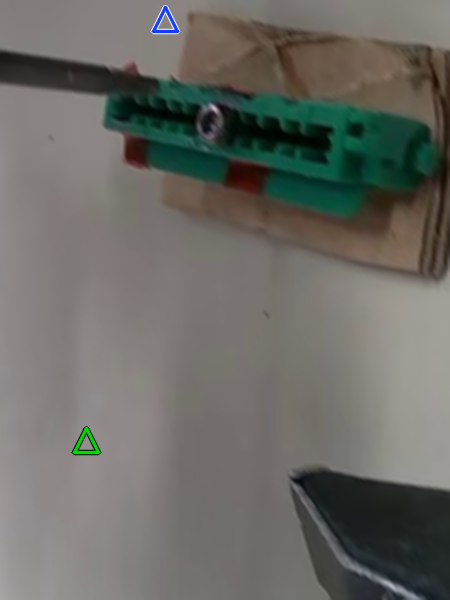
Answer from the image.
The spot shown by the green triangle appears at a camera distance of 0.145 metres.
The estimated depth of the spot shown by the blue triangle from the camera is 0.126 metres.
